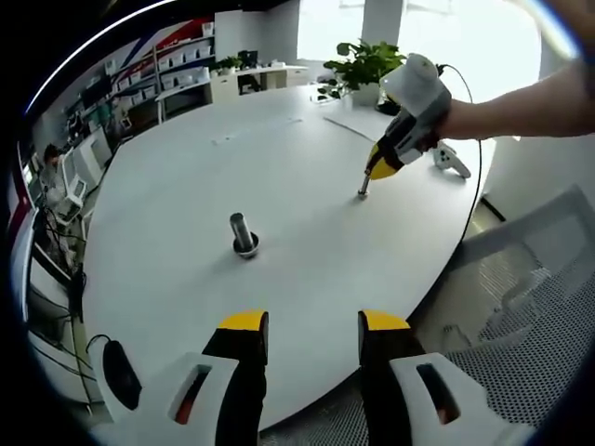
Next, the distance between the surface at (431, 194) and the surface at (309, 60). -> 4.359 m.
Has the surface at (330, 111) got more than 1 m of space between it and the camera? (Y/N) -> N.
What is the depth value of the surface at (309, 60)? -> 3.074 m.
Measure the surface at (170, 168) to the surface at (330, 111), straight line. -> 0.608 m.
